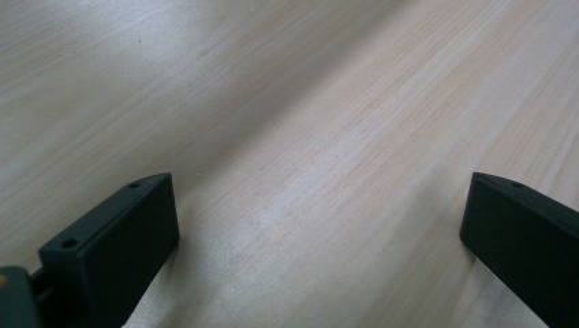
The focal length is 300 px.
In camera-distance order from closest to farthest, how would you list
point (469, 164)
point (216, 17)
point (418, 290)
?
point (418, 290) → point (469, 164) → point (216, 17)

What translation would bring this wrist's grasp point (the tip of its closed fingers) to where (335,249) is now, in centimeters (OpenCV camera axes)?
(0.9, 2.8, 0.9)

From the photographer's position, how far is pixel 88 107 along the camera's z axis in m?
0.163

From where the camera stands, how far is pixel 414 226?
0.414ft

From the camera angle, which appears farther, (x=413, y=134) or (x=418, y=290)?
(x=413, y=134)

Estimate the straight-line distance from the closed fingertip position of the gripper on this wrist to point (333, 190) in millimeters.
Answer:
24

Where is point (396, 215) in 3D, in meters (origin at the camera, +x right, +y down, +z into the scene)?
(0.046, 0.022, 0.129)

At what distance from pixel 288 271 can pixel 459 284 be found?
0.224ft

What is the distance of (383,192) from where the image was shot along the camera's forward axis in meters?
0.134

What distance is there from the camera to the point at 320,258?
12.0 centimetres

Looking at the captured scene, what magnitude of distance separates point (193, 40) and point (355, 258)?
0.534 feet

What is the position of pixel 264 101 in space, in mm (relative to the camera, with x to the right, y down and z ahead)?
(-14, -35, 164)

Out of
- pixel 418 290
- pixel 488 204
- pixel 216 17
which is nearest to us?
pixel 488 204

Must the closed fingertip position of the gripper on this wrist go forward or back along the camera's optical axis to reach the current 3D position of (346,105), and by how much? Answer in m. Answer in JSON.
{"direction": "forward", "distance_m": 0.046}

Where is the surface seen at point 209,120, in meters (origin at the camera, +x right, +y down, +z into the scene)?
(-0.043, -0.023, 0.158)

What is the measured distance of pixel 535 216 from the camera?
7.0 cm

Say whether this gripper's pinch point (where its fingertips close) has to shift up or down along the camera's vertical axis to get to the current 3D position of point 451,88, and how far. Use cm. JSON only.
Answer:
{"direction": "up", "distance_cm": 5.0}

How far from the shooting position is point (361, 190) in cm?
13.4

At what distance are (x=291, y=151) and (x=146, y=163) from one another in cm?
7.1

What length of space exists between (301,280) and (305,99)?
96mm

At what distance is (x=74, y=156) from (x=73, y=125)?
0.071 ft

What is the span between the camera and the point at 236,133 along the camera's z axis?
154mm

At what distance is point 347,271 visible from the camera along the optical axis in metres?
0.118

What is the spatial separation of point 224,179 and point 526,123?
157mm

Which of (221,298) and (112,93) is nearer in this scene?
(221,298)

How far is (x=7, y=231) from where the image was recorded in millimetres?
129
